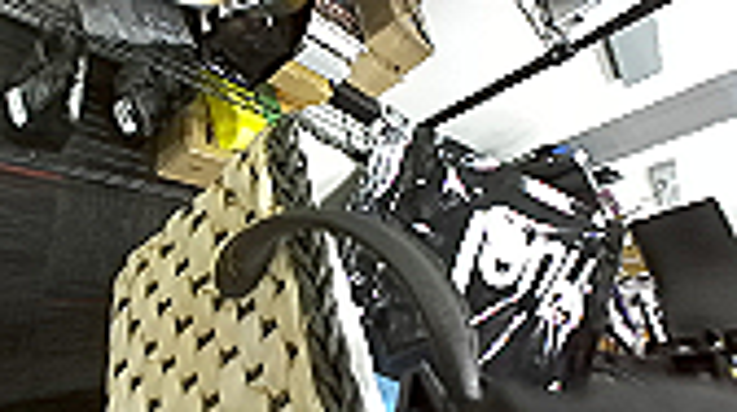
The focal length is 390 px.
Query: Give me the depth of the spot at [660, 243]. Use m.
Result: About 1.855 meters
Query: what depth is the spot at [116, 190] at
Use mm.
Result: About 1023 millimeters
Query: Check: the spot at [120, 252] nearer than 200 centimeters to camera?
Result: Yes
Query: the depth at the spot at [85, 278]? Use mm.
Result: About 907 millimeters
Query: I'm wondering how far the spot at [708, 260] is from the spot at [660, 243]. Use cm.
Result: About 18.8 centimeters
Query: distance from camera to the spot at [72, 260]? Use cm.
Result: About 89.7 centimeters
